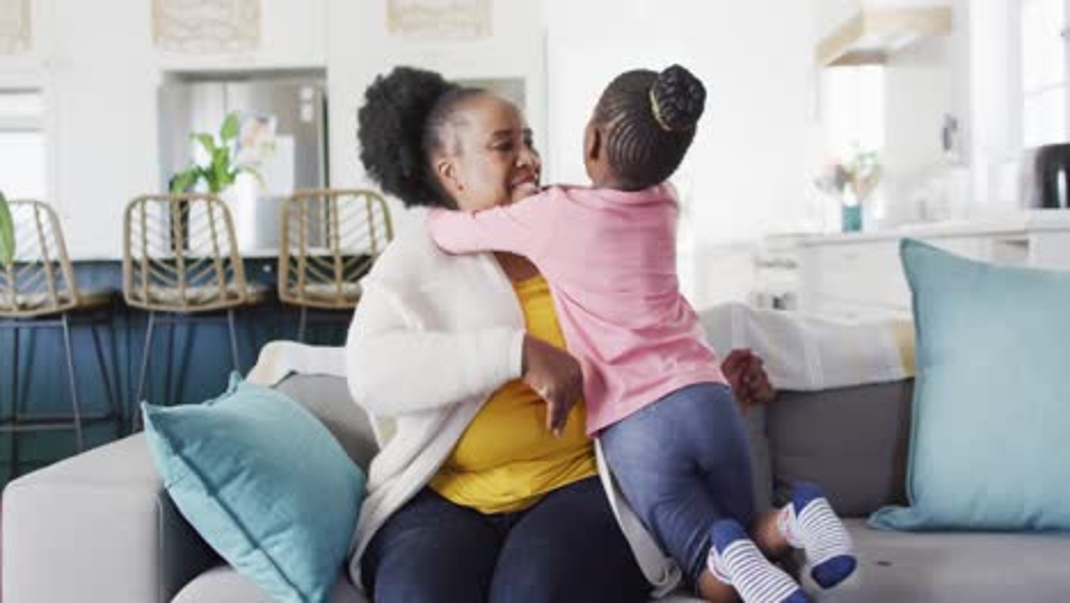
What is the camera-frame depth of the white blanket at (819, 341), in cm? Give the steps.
Edge pixels: (708, 340), (914, 360)
Real span across the view: about 32.9 cm
Apparent span = sqrt((914 - 708)^2 + (360 - 340)^2) = 207 px
Focal length: about 1150 px
Distance = focal length * real span / apparent span = 1150 * 32.9 / 207 = 182.8 cm
